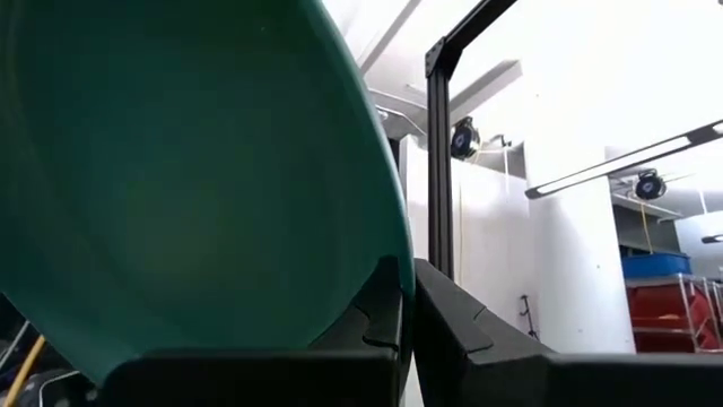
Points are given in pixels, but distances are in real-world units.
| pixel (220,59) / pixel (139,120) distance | 46mm |
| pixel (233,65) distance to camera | 117mm |
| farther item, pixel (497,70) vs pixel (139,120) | Pixel (497,70) |
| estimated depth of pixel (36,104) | 140mm |
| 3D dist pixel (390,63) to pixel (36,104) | 2786mm |
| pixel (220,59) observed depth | 118mm |
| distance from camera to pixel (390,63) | 2711mm |
